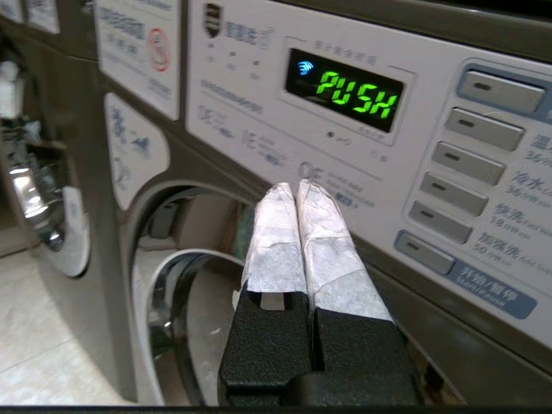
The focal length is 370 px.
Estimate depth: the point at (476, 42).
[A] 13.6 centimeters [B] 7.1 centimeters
A
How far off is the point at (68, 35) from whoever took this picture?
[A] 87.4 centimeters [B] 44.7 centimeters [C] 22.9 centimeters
B
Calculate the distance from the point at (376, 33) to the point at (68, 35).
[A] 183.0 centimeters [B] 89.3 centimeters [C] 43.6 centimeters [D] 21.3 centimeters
C
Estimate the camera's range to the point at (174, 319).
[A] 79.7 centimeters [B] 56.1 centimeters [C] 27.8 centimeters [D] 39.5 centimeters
B
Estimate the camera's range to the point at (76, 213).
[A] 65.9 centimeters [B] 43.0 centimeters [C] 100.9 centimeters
A
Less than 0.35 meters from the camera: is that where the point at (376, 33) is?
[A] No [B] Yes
B
